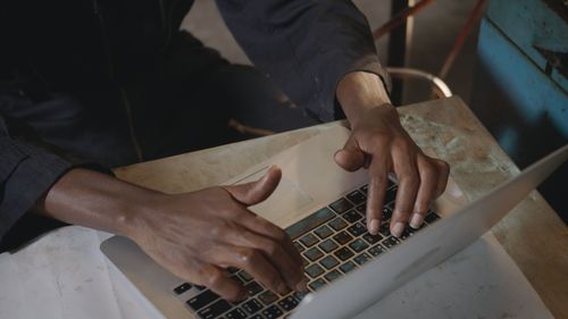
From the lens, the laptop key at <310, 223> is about 6.2 feet away.
